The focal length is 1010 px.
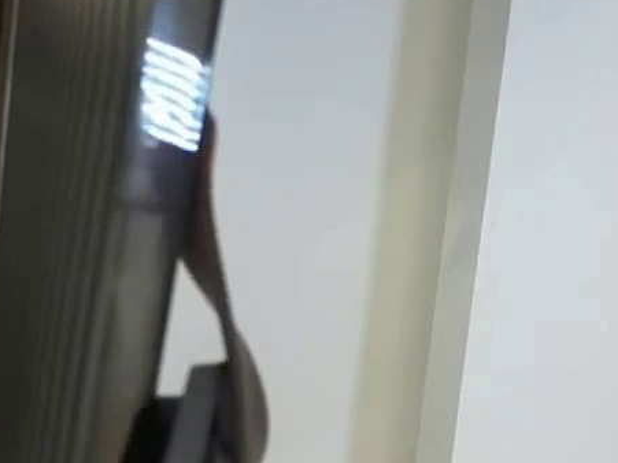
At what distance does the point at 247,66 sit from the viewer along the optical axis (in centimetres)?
63.4

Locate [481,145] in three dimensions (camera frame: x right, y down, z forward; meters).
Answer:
(0.099, -0.049, 0.577)

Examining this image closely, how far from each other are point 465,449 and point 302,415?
0.136m

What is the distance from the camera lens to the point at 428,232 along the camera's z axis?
0.659 meters

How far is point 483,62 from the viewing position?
0.589 m

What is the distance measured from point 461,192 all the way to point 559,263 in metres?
0.071

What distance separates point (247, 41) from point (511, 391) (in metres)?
0.267

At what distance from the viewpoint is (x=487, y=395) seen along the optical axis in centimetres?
56.8

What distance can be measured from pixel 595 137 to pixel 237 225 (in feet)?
0.734

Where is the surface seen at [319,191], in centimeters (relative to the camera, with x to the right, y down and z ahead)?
(0.7, -2.6, 65.8)

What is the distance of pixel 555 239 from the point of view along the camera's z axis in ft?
1.889

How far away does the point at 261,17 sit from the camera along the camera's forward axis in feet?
2.080

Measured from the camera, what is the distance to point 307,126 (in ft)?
2.140

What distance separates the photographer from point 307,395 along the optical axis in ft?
2.183

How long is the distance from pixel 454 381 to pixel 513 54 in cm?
18.7

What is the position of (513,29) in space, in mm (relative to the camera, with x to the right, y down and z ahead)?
(113, -111, 562)

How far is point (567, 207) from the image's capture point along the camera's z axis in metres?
0.577
